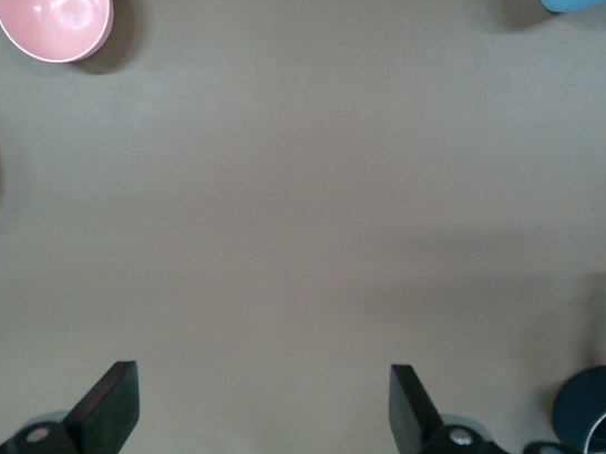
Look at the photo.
Q1. How long would a straight line from the point at (267, 300) to the point at (425, 419) be in centimeters?
A1. 51.3 centimetres

Q2. Determine whether the point at (267, 300) is positioned at a distance of less than 40 centimetres from the camera. Yes or no?
A2. no

Q3. what is distance between the point at (545, 328) and the point at (451, 318)
Use centimeters.
A3. 14.2 centimetres

Q4. What distance is there between the point at (301, 226) and the point at (492, 319) in centimeters?
A4. 31.2 centimetres

